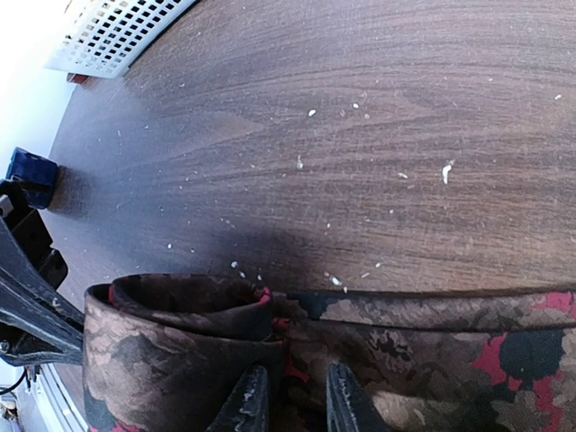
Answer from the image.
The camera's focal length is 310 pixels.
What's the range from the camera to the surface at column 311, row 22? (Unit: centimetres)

The camera is 15.1 cm from the surface at column 311, row 22.

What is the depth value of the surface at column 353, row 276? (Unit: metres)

Around 0.107 m.

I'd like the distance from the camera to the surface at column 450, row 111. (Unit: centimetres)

10.0 cm, roughly.

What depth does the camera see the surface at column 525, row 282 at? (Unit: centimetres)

Its depth is about 7.4 cm.

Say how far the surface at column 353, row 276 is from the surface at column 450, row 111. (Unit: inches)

Straight line: 2.8 in.

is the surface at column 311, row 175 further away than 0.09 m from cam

yes

